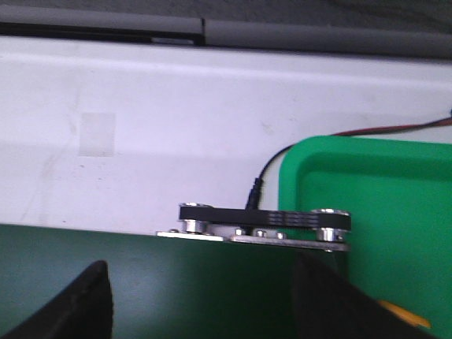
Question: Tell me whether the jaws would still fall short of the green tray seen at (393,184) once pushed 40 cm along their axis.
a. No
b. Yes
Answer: a

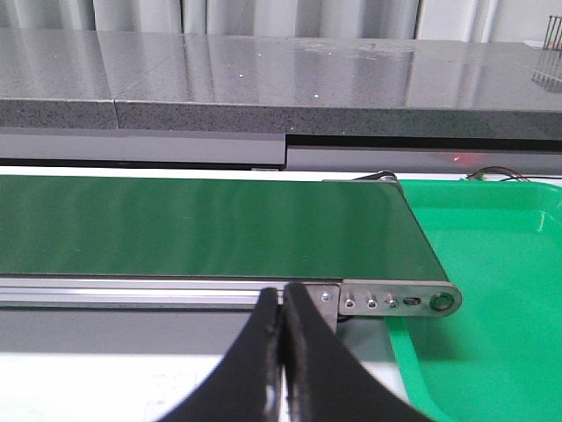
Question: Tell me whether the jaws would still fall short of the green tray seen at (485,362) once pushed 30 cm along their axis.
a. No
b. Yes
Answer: a

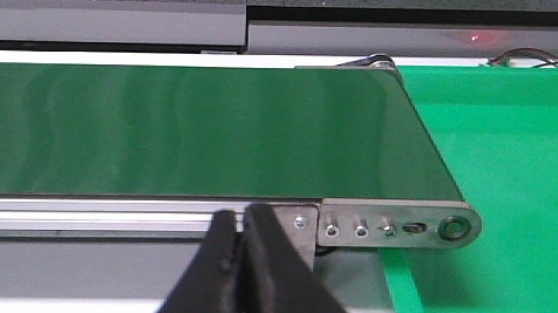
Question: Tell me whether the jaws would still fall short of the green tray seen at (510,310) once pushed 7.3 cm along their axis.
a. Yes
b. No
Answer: a

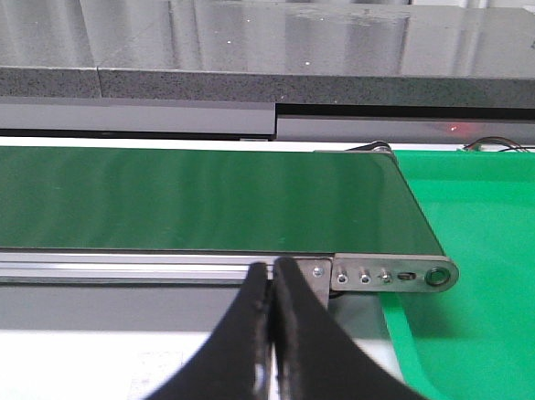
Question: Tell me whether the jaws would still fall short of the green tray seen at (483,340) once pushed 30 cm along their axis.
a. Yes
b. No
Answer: b

